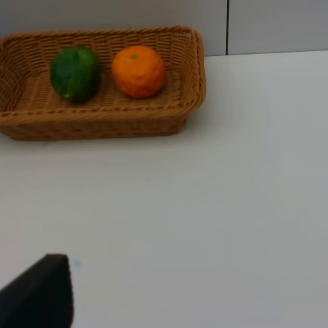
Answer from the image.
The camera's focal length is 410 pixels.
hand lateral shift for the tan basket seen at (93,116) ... 12.2 centimeters to the left
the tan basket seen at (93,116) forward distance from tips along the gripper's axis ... 37.2 centimeters
